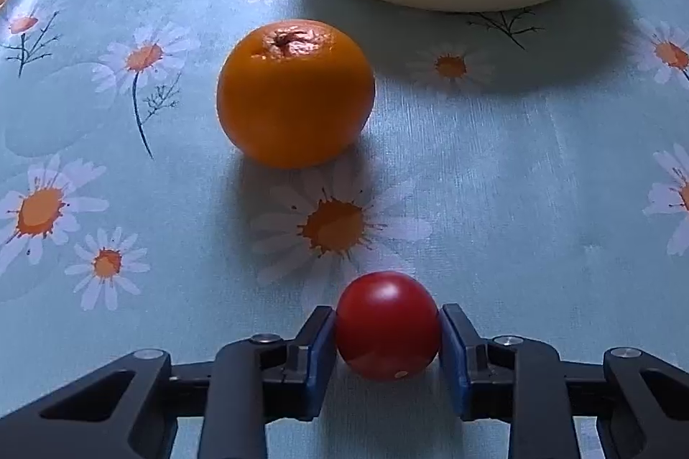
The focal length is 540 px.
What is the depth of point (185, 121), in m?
0.23
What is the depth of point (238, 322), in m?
0.17
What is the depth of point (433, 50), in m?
0.25
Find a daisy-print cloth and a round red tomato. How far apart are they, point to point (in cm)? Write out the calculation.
Daisy-print cloth: pixel (542, 161), depth ~ 21.1 cm
Round red tomato: pixel (387, 324), depth ~ 13.7 cm
Gap in the image plane ~ 7.9 cm
Depth gap = 21.1 - 13.7 = 7.4 cm
Total distance = sqrt(gap in the image plane**2 + depth gap**2) = sqrt(7.9**2 + 7.4**2) = 10.8 cm
